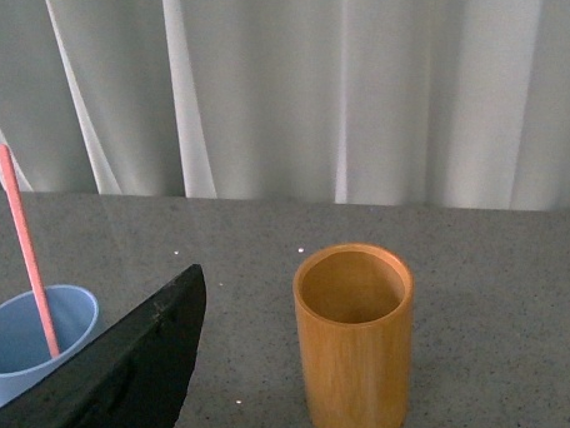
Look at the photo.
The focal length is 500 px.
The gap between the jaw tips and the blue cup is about 15 in.
